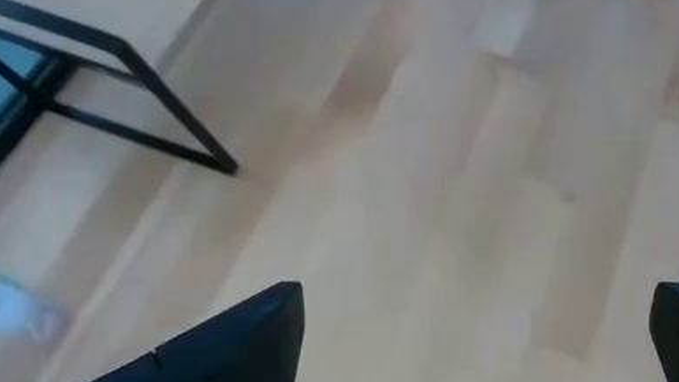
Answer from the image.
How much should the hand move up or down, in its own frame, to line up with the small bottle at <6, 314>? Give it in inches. 5.4 down
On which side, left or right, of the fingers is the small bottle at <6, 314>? left
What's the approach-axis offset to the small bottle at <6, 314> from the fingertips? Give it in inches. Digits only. 9.4
